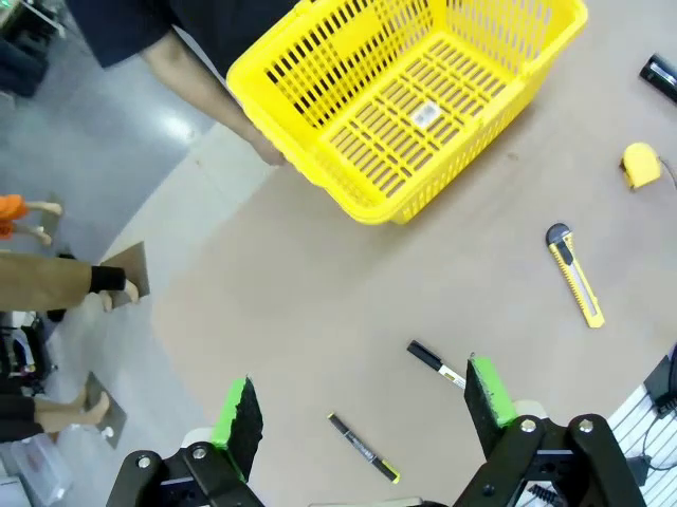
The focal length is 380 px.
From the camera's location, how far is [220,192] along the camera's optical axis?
1706 millimetres

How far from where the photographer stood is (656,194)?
398 mm

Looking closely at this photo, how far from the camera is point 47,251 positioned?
7.073 ft

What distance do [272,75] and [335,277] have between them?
281 mm

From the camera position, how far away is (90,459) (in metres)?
1.752

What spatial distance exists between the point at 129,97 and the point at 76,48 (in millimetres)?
1497

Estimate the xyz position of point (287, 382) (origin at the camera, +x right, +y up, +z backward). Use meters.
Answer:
(-0.071, -0.181, -0.525)

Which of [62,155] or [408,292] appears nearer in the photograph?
[408,292]

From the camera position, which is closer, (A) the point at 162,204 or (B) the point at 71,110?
(A) the point at 162,204

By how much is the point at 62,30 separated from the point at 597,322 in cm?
483.6

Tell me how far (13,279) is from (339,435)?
1453 millimetres

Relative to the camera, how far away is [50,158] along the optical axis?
2.350 meters

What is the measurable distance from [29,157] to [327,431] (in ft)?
11.652

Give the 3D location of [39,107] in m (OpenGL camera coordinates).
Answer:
(-2.811, 1.419, -2.636)

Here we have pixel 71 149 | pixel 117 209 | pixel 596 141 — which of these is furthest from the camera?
pixel 71 149

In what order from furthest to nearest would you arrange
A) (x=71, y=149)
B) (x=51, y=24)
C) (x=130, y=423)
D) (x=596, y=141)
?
(x=51, y=24) → (x=71, y=149) → (x=130, y=423) → (x=596, y=141)

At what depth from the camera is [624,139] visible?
42.1 centimetres

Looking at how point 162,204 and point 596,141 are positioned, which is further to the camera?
point 162,204

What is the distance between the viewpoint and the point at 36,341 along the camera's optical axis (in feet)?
6.430

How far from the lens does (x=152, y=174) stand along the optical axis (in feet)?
6.177

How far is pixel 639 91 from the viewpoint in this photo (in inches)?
16.44

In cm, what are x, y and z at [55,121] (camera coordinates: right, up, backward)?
(-233.7, 112.3, -243.3)

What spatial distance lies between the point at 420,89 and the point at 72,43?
389.9cm
